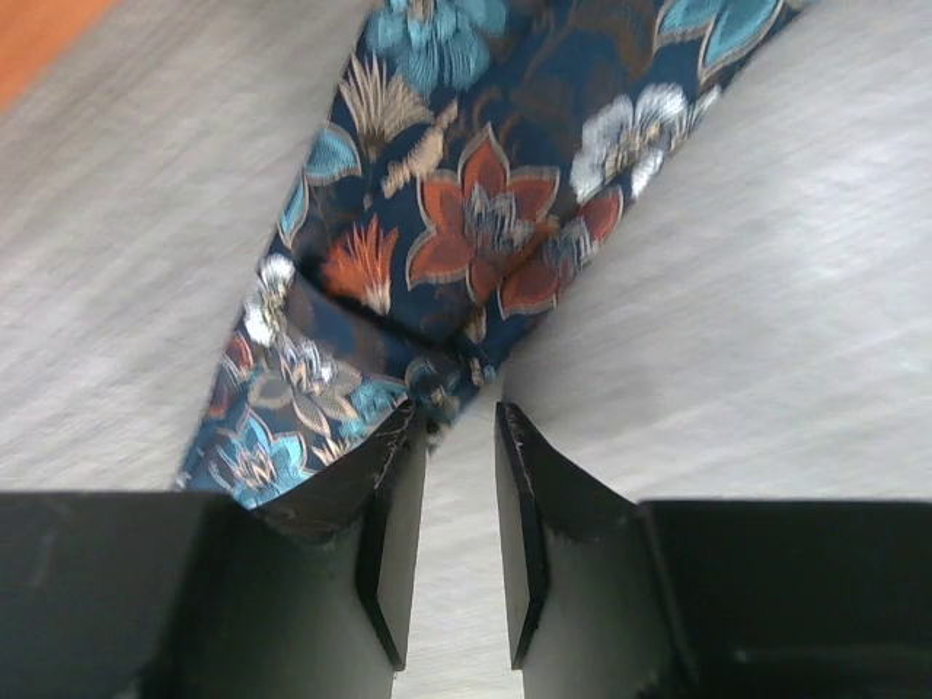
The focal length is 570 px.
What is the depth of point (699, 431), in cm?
14.3
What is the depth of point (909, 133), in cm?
10.8
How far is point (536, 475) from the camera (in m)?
0.096
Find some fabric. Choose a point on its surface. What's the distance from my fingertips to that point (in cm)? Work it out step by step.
Where the fingertips would meet: at (457, 417), depth: about 14.9 cm
Fabric: at (497, 130), depth: about 11.1 cm
Forward = object depth - fingertip depth = 11.1 - 14.9 = -3.8 cm
Right of the fingertips: about 0.8 cm
Down from the fingertips: about -6.1 cm
Distance = sqrt(forward^2 + right^2 + down^2) = sqrt((-3.8)^2 + 0.8^2 + (-6.1)^2) = 7.2 cm
